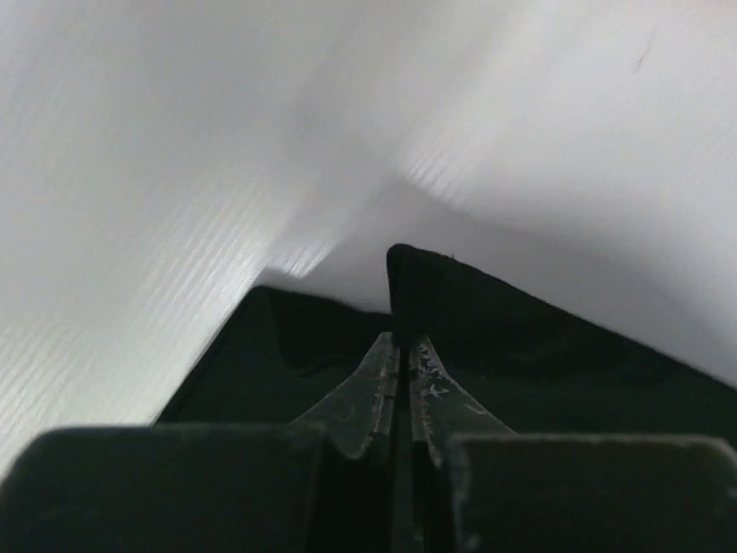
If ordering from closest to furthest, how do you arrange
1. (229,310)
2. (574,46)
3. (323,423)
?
1. (323,423)
2. (574,46)
3. (229,310)

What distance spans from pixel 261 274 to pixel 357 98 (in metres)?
0.074

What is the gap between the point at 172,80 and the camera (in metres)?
0.164

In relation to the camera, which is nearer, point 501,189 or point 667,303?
point 501,189

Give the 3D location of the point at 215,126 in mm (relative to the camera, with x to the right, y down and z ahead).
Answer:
(-51, -50, 170)

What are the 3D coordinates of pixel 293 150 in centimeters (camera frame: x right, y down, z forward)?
(-2.6, -4.4, 17.5)

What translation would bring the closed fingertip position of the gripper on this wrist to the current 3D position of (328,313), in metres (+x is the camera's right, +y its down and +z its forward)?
(-0.026, -0.006, 0.047)

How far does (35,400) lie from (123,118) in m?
0.119

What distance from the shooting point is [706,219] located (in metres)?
0.197

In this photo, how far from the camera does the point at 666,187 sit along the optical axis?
0.625 feet

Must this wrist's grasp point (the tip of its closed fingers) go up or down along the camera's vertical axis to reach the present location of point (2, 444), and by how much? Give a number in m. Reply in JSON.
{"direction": "down", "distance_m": 0.048}

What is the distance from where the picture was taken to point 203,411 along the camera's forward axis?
0.203m

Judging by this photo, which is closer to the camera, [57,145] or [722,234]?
[57,145]

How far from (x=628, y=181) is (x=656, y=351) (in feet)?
0.280

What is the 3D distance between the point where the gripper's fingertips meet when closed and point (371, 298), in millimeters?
51

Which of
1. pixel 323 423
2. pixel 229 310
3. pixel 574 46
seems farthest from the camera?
pixel 229 310

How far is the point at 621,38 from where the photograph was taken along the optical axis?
168 mm

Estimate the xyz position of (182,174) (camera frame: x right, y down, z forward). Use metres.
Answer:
(-0.064, -0.035, 0.176)

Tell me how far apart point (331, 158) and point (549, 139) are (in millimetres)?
81

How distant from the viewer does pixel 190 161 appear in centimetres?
17.4

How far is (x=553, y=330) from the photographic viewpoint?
207mm

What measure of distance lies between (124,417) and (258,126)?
13.2 centimetres

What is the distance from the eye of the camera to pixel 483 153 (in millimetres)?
180

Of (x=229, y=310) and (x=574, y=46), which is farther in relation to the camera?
(x=229, y=310)

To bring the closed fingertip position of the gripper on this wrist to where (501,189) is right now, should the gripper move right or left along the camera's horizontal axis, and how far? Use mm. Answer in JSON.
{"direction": "right", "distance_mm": 40}

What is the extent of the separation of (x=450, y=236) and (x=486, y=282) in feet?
0.080

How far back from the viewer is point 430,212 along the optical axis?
0.187 m
